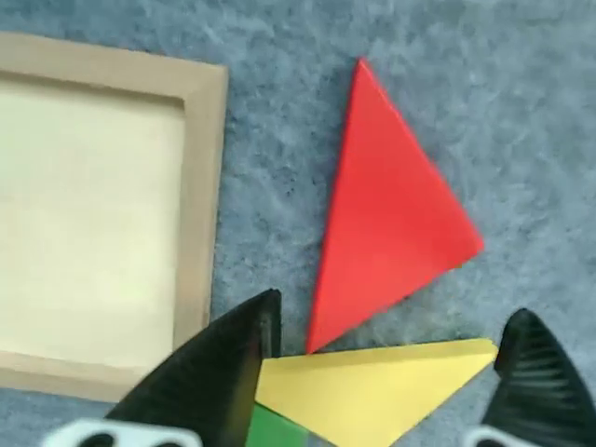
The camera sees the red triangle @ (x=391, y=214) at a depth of 12.7 centimeters.
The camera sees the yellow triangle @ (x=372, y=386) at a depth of 14.8 centimeters.
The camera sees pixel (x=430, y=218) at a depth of 12.7 centimeters.
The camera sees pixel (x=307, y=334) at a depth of 14.9 centimeters.
